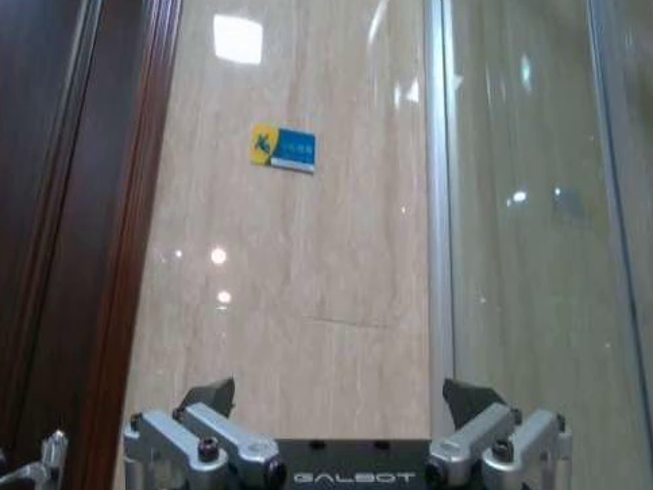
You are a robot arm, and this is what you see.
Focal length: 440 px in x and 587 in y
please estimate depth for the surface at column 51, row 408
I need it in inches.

roughly 27.9 inches

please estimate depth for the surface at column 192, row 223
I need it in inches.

roughly 28.8 inches

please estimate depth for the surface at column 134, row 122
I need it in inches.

roughly 29.3 inches

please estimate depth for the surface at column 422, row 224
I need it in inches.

roughly 32.8 inches

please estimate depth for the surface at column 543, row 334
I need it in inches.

roughly 21.6 inches

